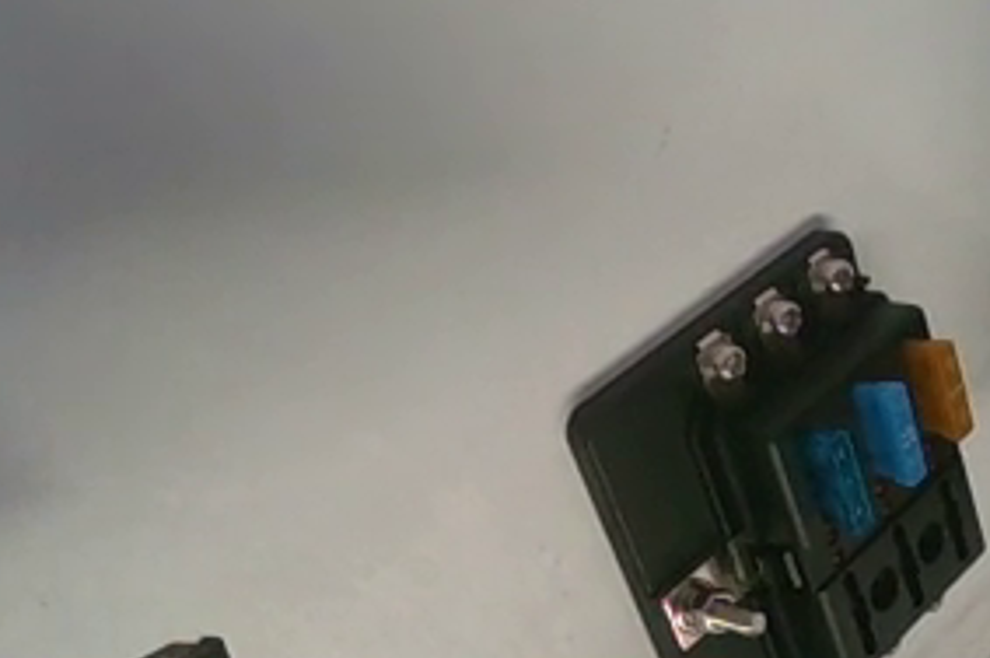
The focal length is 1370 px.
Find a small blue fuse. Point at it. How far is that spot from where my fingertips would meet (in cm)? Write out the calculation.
Where the fingertips would meet: pixel (558, 657), depth ≈ 15.0 cm
Small blue fuse: pixel (883, 400), depth ≈ 23.3 cm
Forward = object depth − fingertip depth = 23.3 − 15.0 = 8.3 cm
Right of the fingertips ≈ 5.2 cm
Down from the fingertips ≈ -3.3 cm
Distance = √(forward² + right² + down²) = √(8.3² + 5.2² + (-3.3)²) = 10.3 cm
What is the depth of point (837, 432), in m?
0.228
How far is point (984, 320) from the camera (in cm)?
29.4
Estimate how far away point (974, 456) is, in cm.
30.0
